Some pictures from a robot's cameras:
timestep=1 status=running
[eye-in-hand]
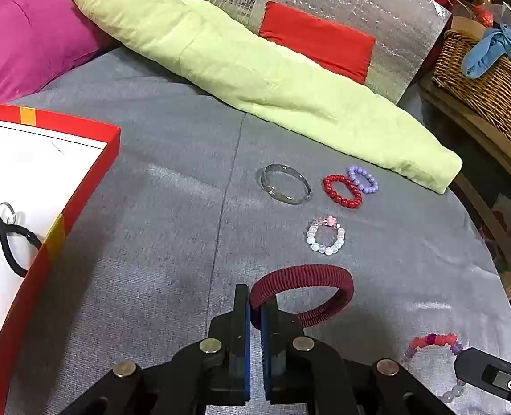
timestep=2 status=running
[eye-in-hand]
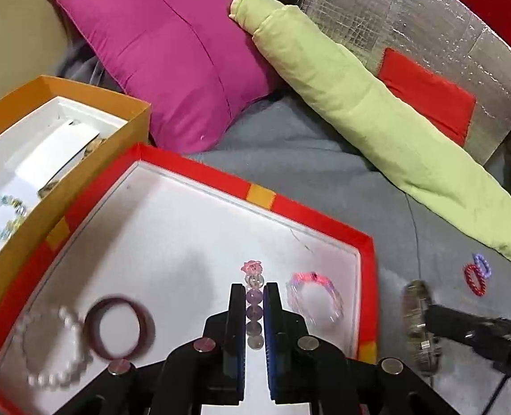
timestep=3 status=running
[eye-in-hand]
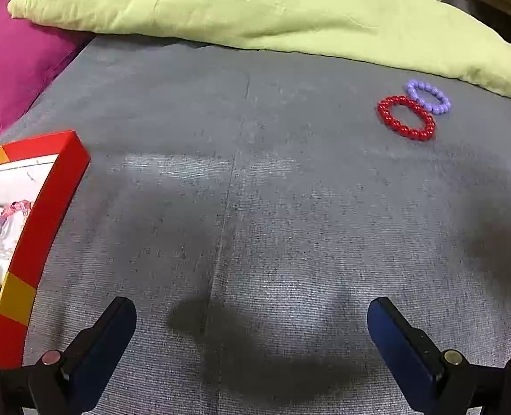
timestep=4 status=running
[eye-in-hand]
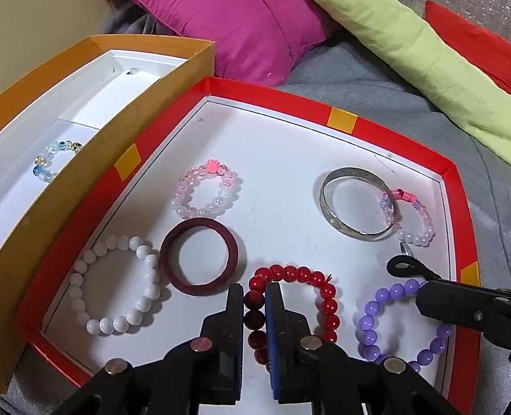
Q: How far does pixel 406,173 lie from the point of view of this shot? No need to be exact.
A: about 23 cm
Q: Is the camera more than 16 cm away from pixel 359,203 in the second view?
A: yes
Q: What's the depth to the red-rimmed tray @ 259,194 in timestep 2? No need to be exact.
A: about 26 cm
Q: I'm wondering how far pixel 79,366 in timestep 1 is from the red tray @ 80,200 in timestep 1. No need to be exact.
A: about 12 cm
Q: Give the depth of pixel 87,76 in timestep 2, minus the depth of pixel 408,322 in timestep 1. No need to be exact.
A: 9 cm
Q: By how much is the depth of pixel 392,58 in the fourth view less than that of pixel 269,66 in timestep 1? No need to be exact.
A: 6 cm
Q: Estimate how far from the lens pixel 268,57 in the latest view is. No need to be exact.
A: about 30 cm
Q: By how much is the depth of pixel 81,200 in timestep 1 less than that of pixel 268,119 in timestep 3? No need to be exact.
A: 4 cm
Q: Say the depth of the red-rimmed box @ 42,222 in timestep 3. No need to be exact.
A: about 13 cm
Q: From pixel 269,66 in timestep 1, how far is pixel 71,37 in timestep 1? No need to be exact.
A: about 34 cm
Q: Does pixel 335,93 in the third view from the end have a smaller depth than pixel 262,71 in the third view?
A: no
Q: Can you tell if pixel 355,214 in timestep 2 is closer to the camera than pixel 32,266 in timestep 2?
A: no
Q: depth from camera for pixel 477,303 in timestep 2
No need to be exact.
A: about 30 cm
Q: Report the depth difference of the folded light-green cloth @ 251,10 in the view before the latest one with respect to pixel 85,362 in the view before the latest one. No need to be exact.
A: about 21 cm
